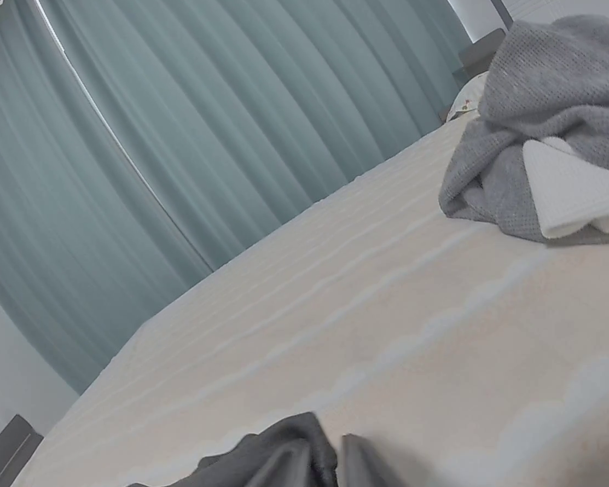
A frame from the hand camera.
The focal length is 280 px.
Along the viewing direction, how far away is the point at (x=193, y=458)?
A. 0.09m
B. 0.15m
B.
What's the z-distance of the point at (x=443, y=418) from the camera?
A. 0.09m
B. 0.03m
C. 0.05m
A.
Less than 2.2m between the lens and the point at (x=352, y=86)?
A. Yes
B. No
A.
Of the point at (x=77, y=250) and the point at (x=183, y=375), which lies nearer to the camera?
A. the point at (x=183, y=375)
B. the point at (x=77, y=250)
A.
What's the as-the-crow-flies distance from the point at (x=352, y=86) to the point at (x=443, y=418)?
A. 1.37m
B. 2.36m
A.
